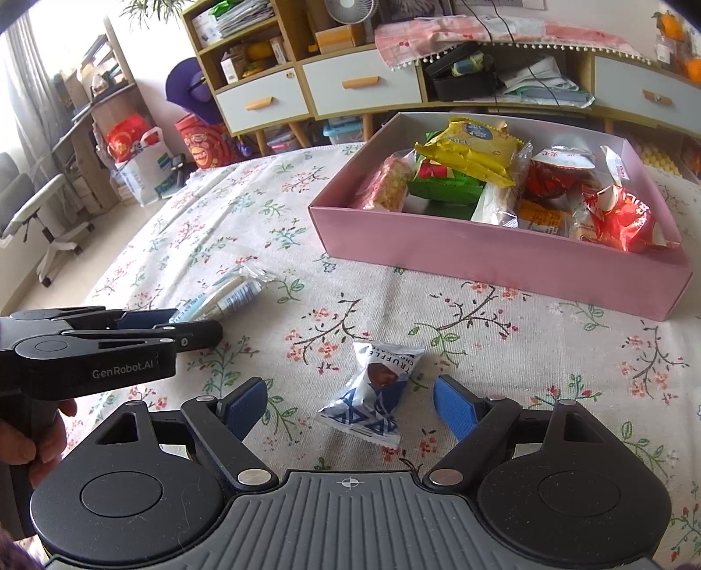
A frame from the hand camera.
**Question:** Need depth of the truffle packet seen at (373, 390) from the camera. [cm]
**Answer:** The depth of the truffle packet seen at (373, 390) is 14.3 centimeters.

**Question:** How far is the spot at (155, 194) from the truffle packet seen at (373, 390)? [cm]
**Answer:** The straight-line distance between the spot at (155, 194) and the truffle packet seen at (373, 390) is 180.5 centimeters.

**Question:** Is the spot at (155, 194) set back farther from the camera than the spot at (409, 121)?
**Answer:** Yes.

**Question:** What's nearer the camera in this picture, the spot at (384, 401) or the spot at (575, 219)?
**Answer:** From the camera's viewpoint, the closer of the spot at (384, 401) and the spot at (575, 219) is the spot at (384, 401).

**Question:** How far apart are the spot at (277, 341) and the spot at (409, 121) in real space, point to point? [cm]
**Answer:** The spot at (277, 341) and the spot at (409, 121) are 26.2 centimeters apart.

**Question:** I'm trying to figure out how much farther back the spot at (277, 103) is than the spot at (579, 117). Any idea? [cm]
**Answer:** The range offset of the spot at (277, 103) beyond the spot at (579, 117) is 28.6 centimeters.

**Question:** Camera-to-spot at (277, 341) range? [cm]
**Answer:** The estimated depth of the spot at (277, 341) from the camera is 19.7 centimeters.

